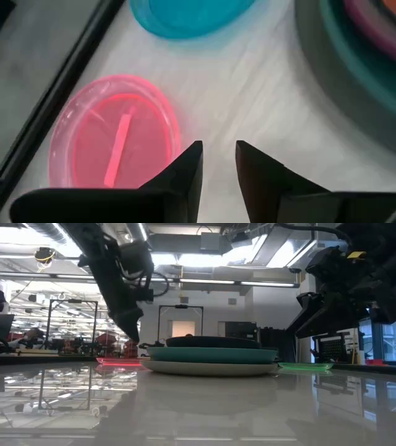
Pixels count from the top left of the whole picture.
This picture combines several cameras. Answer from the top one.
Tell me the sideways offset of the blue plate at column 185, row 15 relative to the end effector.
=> 26 millimetres left
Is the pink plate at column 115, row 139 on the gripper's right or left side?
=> left
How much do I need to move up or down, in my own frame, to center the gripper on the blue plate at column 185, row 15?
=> 82 millimetres up
